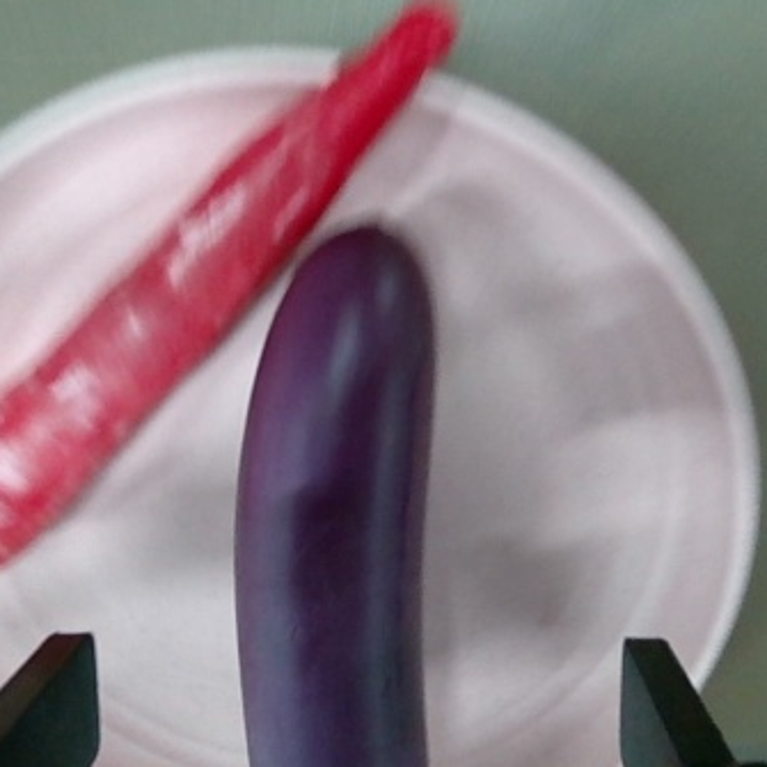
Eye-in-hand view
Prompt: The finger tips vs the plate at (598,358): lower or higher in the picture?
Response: lower

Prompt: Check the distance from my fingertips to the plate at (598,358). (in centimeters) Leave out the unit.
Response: 8.0

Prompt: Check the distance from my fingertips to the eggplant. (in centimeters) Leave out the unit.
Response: 1.7

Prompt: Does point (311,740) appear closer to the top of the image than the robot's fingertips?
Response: no

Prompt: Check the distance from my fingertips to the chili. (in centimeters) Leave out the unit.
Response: 7.7

